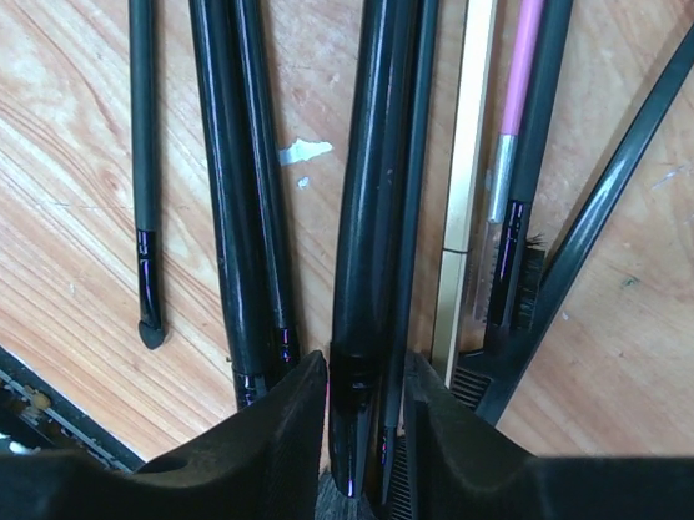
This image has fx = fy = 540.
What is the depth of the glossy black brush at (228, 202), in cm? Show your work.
Actual span ≈ 1.0 cm
Edge pixels: (213, 204), (255, 199)
Span in the image = √((255 − 213)² + (204 − 199)²) = 42 px
Depth = focal length × actual span / span in the image = 540 × 1.0 / 42 = 12.9 cm
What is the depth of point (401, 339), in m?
0.144
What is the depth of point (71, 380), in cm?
17.2
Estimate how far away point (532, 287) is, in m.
0.133
